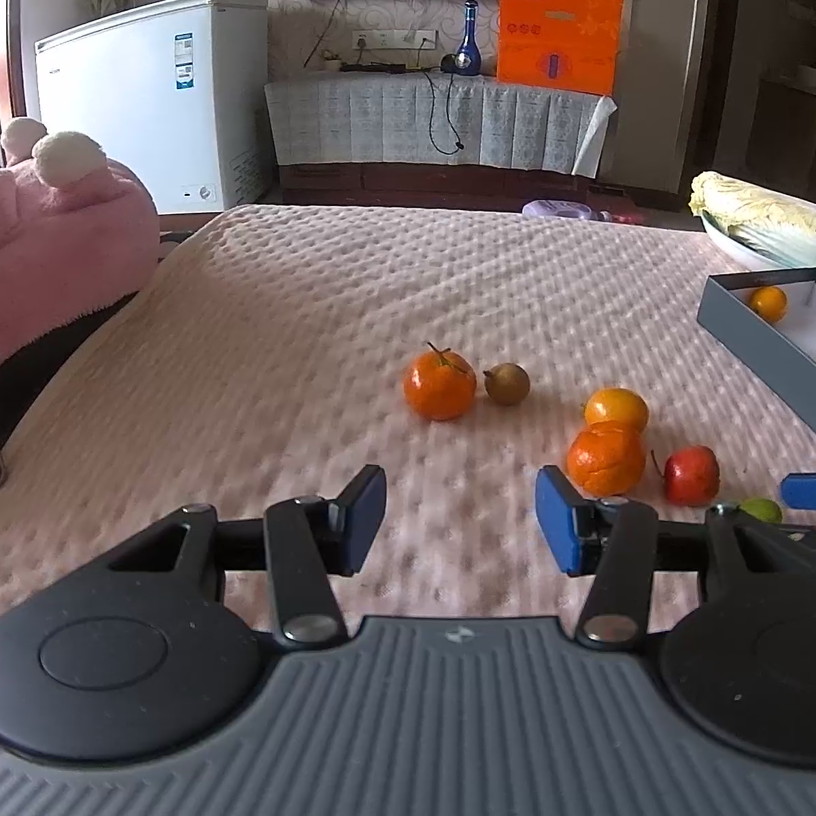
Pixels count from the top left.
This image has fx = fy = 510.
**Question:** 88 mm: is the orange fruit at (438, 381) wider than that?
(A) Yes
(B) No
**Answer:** B

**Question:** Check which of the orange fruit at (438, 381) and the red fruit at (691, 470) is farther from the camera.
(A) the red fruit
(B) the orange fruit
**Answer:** B

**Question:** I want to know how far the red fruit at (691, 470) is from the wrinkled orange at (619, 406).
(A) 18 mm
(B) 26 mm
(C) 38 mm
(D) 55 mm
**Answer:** D

